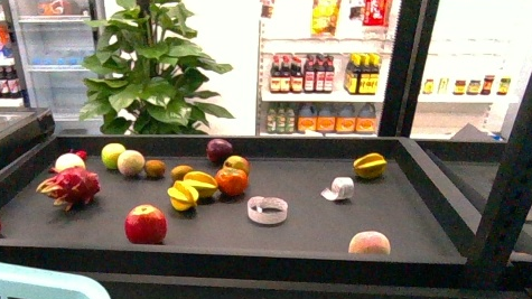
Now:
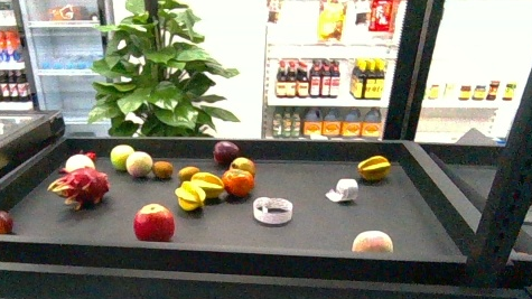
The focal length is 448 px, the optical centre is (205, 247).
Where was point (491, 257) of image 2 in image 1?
[491, 259]
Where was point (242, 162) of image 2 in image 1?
[236, 161]
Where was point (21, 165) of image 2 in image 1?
[10, 164]
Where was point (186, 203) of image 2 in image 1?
[179, 203]
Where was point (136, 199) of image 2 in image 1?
[127, 200]
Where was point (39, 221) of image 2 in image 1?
[28, 223]
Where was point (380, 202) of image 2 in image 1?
[376, 200]
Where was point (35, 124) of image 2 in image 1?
[24, 122]
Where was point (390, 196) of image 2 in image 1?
[386, 195]
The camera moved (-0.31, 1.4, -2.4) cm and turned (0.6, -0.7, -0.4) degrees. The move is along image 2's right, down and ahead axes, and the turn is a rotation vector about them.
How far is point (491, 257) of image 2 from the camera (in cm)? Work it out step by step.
Same point in image 1: (491, 259)
Lens distortion: small
Without the rotation = (491, 259) rotated by (-0.6, 0.7, 0.4) degrees = (499, 266)
Disparity in y = 266 - 257 = 9 px, too small to triangulate
Depth ≈ 72.7 cm
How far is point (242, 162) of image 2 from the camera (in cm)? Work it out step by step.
Same point in image 1: (236, 161)
Lens distortion: small
Without the rotation = (236, 161) rotated by (-0.6, 0.7, 0.4) degrees = (242, 166)
Disparity in y = 166 - 162 = 4 px, too small to triangulate
Depth ≈ 126.1 cm
